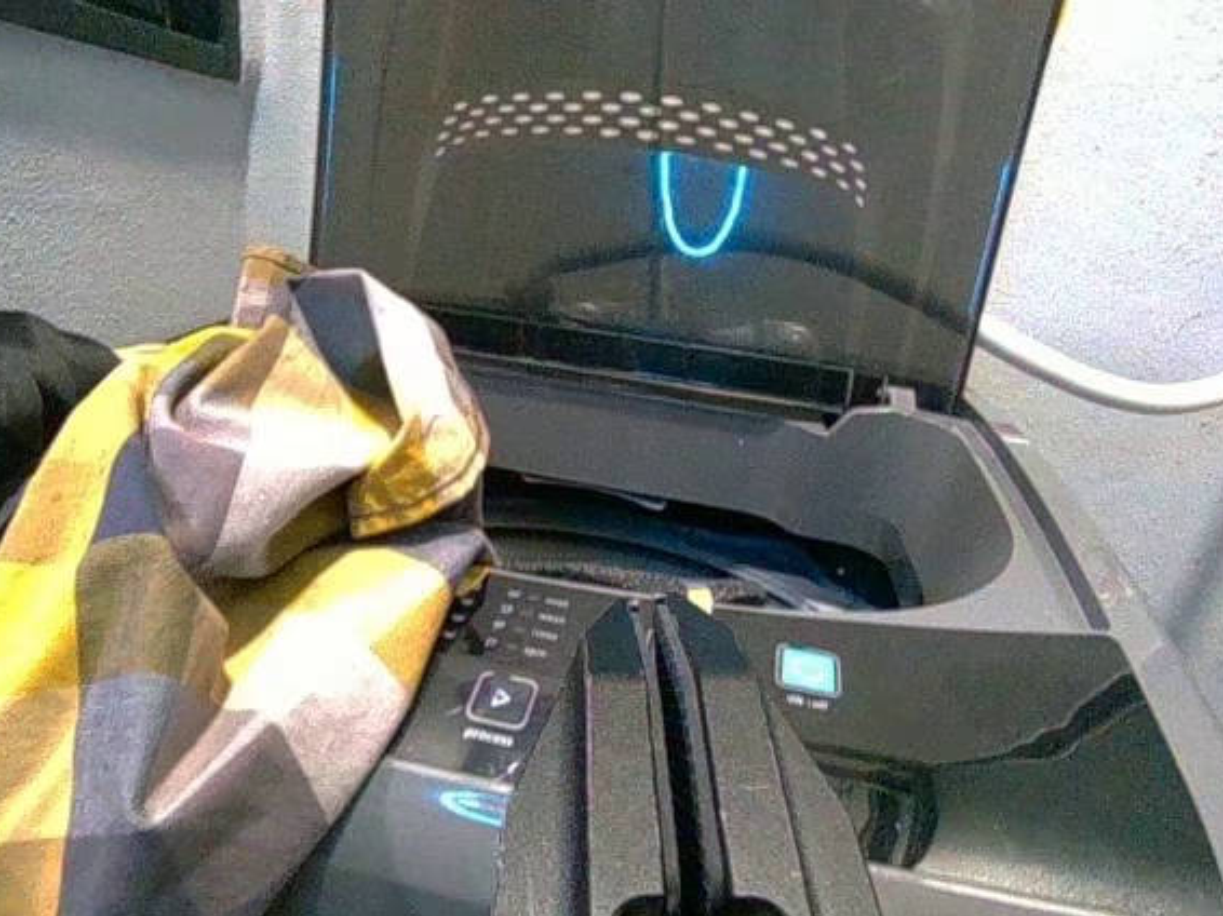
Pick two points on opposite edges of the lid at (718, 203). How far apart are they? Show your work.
True size ≈ 42.5 cm
Endpoints: (320, 203), (1005, 203)
Apparent size = 1005 - 320 = 685 px
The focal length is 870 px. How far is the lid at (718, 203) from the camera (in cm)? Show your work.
Depth = focal length · true size / apparent size = 870 · 42.5 / 685 = 54.0 cm
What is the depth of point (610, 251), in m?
0.555
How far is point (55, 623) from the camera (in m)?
0.164
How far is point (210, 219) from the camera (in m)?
0.773
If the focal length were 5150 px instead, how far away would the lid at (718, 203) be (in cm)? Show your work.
Depth = focal length · true size / apparent size = 5150 · 42.5 / 685 = 319.5 cm
